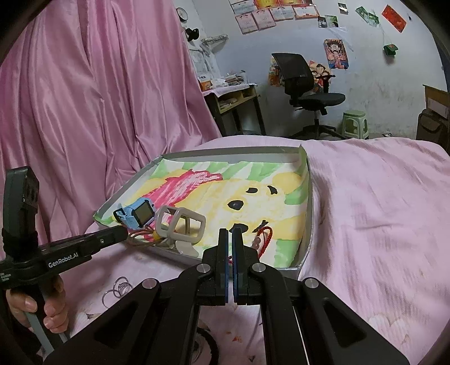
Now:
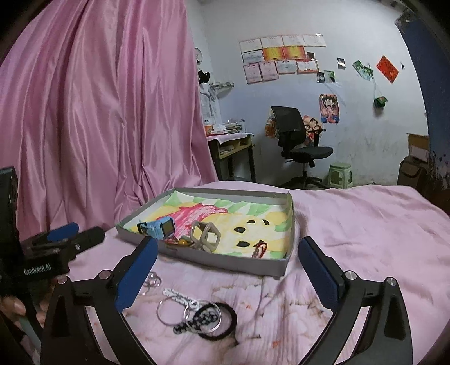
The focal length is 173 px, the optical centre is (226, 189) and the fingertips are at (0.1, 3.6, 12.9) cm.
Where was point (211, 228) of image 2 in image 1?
[184, 214]
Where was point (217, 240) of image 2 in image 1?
[202, 226]
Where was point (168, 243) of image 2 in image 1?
[135, 239]
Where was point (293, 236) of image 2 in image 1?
[311, 213]
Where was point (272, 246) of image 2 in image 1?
[281, 231]
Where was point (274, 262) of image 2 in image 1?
[280, 272]
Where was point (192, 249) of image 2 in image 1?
[161, 247]
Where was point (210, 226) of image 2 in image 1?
[181, 212]
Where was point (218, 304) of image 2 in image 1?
[198, 332]
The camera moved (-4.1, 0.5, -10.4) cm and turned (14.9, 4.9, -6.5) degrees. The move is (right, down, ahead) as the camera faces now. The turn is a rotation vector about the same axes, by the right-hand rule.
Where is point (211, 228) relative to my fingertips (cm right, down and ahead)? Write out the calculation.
Match in image 1: (184, 214)
Lens distortion: small
Without the rotation = (184, 214) rotated by (-14.9, -4.9, 6.5) degrees = (159, 258)
Disparity in x = 159 − 211 = -52 px
Pixels from centre = 159 − 226 = -67 px
Depth = (focal length × move right − pixels from centre × move ahead) ÷ disparity = (173 × (-4.1) − (-67) × (-10.4)) ÷ (-52) = (-709.3 − 696.8) ÷ (-52) = -1406.1 ÷ (-52) = 27.0 cm
Right of the camera = (x − centre x) × depth ÷ focal length = (211 − 226) × 27.0 ÷ 173 = -2.3 cm
Down from the camera = (y − centre y) × depth ÷ focal length = (228 − 189) × 27.0 ÷ 173 = 6.1 cm
From the fingertips = (right, down, depth) − fingertips = (-2.3, 6.1, 27.0) − (0.1, 3.6, 12.9) = (-2.4, 2.5, 14.1) cm
Between the fingers? no
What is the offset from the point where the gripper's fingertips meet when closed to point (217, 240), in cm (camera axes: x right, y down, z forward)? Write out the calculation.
Match in image 1: (202, 226)
Lens distortion: small
Without the rotation = (202, 226) rotated by (-14.9, -4.9, 6.5) degrees = (176, 274)
Disparity in x = 176 − 217 = -41 px
Pixels from centre = 176 − 226 = -50 px
Depth = (focal length × move right − pixels from centre × move ahead) ÷ disparity = (173 × (-4.1) − (-50) × (-10.4)) ÷ (-41) = (-709.3 − 520) ÷ (-41) = -1229.3 ÷ (-41) = 30.0 cm
Right of the camera ≈ -1.5 cm
Down from the camera ≈ 9.2 cm
From the fingertips = (right, down, depth) − fingertips = (-1.5, 9.2, 30.0) − (0.1, 3.6, 12.9) = (-1.6, 5.6, 17.1) cm
Between the fingers? no
